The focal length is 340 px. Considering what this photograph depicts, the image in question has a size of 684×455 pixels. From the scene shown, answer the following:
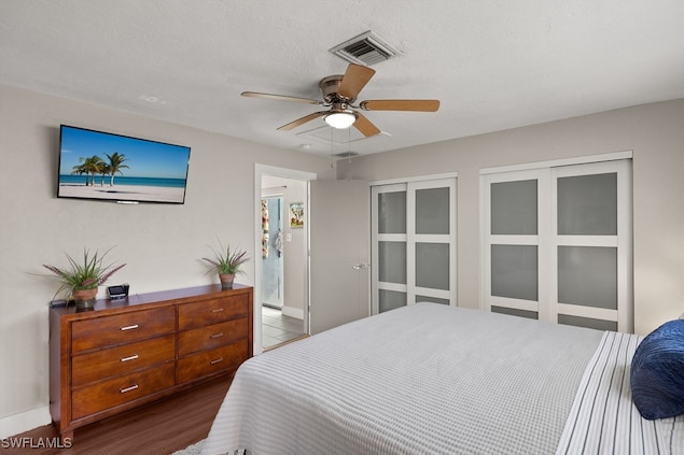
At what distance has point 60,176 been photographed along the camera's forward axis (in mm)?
2540

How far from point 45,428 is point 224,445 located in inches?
72.9

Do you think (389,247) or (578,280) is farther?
(389,247)

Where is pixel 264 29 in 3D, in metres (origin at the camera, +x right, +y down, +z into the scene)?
(-0.39, -1.00, 1.73)

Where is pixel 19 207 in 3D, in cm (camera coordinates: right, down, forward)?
(-230, -15, 245)

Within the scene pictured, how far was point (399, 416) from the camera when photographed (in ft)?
4.15

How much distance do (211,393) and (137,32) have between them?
278cm

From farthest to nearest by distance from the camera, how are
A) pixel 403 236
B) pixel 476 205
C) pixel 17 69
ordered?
1. pixel 403 236
2. pixel 476 205
3. pixel 17 69

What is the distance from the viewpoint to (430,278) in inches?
167

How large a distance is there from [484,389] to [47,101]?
343cm

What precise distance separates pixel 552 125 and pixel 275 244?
450 cm

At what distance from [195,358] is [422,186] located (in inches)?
122

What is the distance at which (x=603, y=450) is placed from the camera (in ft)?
3.48

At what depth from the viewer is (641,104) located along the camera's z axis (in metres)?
2.81

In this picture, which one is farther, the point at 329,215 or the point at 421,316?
the point at 329,215

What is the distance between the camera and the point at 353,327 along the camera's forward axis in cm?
238

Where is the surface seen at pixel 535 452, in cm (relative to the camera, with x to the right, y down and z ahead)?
(60, 70, 106)

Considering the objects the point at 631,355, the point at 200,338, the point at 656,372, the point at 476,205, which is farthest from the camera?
the point at 476,205

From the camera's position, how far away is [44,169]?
257 centimetres

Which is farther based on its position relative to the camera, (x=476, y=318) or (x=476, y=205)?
(x=476, y=205)

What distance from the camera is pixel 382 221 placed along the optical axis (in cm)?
471

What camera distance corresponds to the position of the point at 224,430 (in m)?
1.67

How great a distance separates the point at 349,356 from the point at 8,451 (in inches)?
94.3
